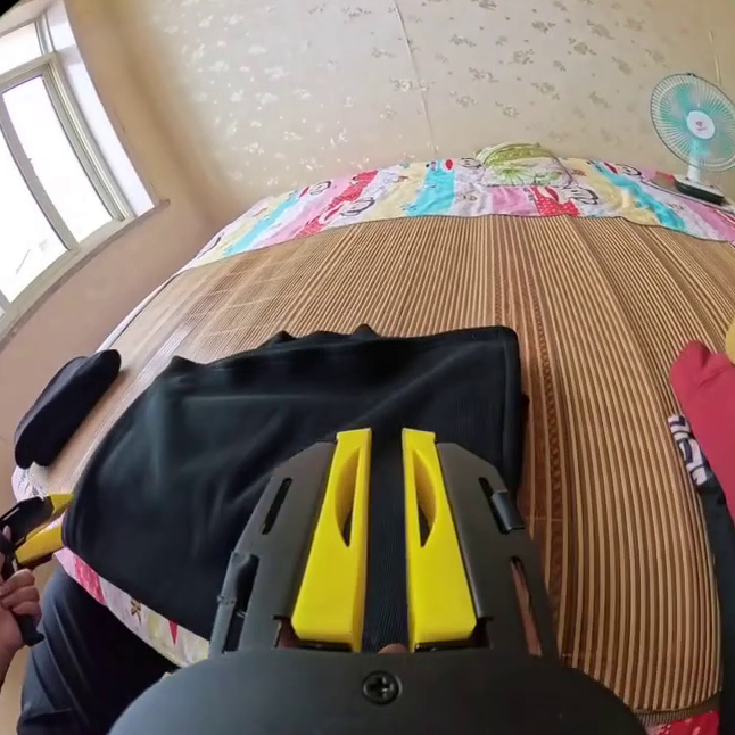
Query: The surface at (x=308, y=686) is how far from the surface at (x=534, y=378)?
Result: 32.3 cm
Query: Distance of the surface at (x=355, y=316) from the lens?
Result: 46.4 cm
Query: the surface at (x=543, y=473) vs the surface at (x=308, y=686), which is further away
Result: the surface at (x=543, y=473)
